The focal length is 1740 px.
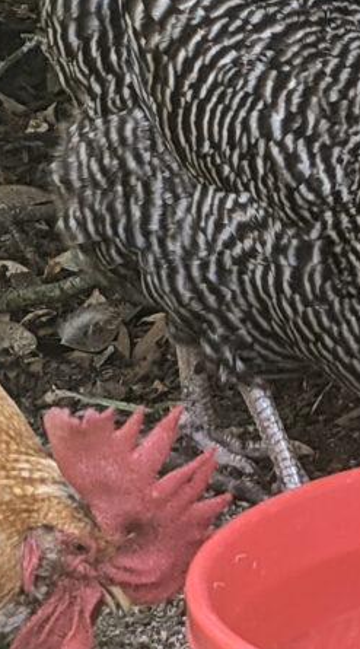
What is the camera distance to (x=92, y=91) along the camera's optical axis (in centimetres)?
420

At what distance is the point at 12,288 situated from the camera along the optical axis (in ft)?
16.6

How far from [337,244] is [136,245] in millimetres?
599

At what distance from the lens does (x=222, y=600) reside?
2.77 meters

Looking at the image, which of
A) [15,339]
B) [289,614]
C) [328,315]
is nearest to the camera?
[289,614]

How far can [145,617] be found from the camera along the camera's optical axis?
11.6 feet

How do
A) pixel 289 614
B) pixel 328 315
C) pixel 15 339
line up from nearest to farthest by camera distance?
pixel 289 614
pixel 328 315
pixel 15 339

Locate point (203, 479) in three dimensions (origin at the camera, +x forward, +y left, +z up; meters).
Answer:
(3.10, -0.04, -0.27)

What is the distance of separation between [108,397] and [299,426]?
1.72 ft

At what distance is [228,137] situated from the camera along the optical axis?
148 inches

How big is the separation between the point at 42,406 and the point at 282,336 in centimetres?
101

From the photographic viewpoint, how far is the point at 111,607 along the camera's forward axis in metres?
3.08

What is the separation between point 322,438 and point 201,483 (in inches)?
55.1

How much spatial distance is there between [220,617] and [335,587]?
337 millimetres

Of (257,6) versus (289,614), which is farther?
(257,6)

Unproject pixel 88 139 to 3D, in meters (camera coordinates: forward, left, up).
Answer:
(4.18, 0.22, 0.44)

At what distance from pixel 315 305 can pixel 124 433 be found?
728 millimetres

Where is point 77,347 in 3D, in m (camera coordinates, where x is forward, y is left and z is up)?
(4.86, 0.28, -0.06)

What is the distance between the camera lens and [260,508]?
2.90 meters

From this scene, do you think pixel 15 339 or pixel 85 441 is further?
pixel 15 339

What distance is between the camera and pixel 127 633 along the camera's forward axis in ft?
11.3

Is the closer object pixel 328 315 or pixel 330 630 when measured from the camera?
pixel 330 630

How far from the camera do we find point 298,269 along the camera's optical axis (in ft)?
12.0
